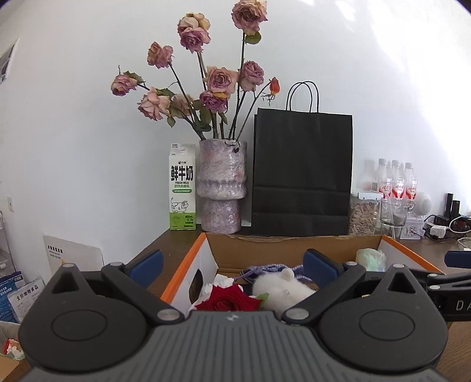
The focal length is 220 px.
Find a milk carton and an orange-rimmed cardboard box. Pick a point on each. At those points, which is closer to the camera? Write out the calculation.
Milk carton: at (182, 158), depth ≈ 56.8 cm
Orange-rimmed cardboard box: at (215, 254), depth ≈ 36.3 cm
Comparison: 36.3 < 56.8
Closer: orange-rimmed cardboard box
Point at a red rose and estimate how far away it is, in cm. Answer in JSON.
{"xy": [231, 298], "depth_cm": 18.0}
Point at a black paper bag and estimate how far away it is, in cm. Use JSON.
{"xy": [301, 151], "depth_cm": 52.7}
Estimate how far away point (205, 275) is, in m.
0.30
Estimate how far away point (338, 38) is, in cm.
54.8
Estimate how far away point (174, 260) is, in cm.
41.2
